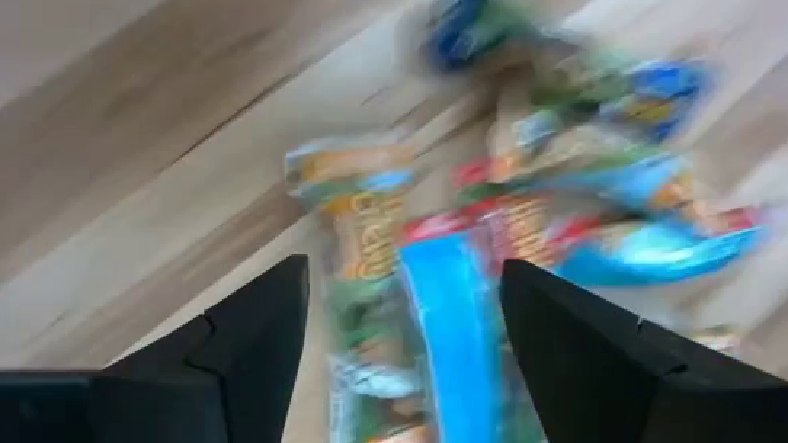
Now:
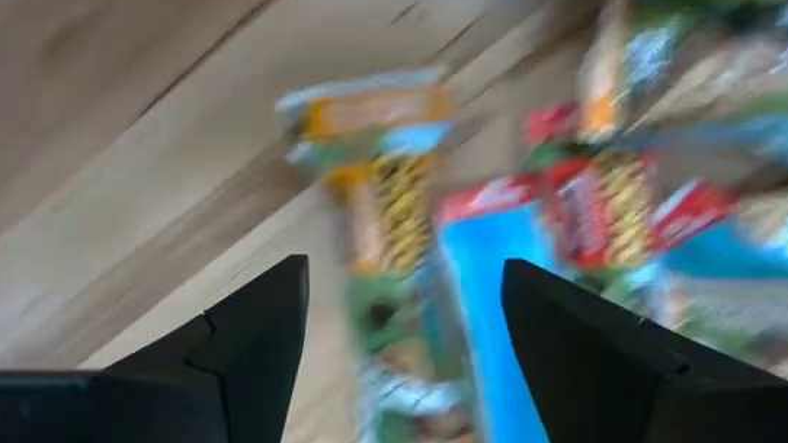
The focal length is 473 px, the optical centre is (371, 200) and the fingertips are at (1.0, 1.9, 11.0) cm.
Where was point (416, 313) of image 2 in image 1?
[383, 311]
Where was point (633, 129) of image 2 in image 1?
[523, 177]
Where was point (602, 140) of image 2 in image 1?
[506, 183]
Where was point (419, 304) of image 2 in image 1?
[386, 305]
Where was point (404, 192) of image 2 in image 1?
[376, 219]
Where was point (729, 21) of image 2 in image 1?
[572, 111]
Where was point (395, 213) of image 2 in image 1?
[370, 234]
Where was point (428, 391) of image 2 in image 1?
[394, 377]
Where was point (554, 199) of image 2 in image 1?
[477, 226]
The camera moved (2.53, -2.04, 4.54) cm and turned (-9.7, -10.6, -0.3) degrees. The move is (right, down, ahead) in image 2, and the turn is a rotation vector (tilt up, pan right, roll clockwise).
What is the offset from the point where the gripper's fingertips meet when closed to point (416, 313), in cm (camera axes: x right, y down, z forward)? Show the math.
Match in image 1: (383, 311)
Lens distortion: small
Corrected for the turn = (383, 311) rotated by (9.7, 10.6, 0.3) degrees = (470, 231)
Disparity in y = 231 - 313 = -82 px
Pixels from centre = 231 - 200 = 31 px
Depth = (focal length * move down - pixels from centre * move ahead) / disparity = (473 * (-2.04) - 31 * 4.54) / (-82) = (-964.92 - 140.74) / (-82) = -1105.66 / (-82) = 13.5 cm
Right of the camera = (x - centre x) * depth / focal length = (416 - 371) * 13.5 / 473 = 1.3 cm
Down from the camera = (y - centre y) * depth / focal length = (313 - 200) * 13.5 / 473 = 3.2 cm
Offset = (right, down, depth) - fingertips = (1.3, 3.2, 13.5) - (1.0, 1.9, 11.0) = (0.3, 1.3, 2.5) cm
Between the fingers? no
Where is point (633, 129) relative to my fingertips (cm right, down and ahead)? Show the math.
Match in image 1: (523, 177)
Lens distortion: small
Corrected for the turn = (523, 177) rotated by (9.7, 10.6, 0.3) degrees = (633, 91)
Disparity in y = 91 - 129 = -38 px
Pixels from centre = 91 - 200 = -109 px
Depth = (focal length * move down - pixels from centre * move ahead) / disparity = (473 * (-2.04) - (-109) * 4.54) / (-38) = (-964.92 - (-494.86)) / (-38) = -470.06 / (-38) = 12.4 cm
Right of the camera = (x - centre x) * depth / focal length = (633 - 371) * 12.4 / 473 = 6.9 cm
Down from the camera = (y - centre y) * depth / focal length = (129 - 200) * 12.4 / 473 = -1.9 cm
Offset = (right, down, depth) - fingertips = (6.9, -1.9, 12.4) - (1.0, 1.9, 11.0) = (5.9, -3.8, 1.4) cm
Between the fingers? no
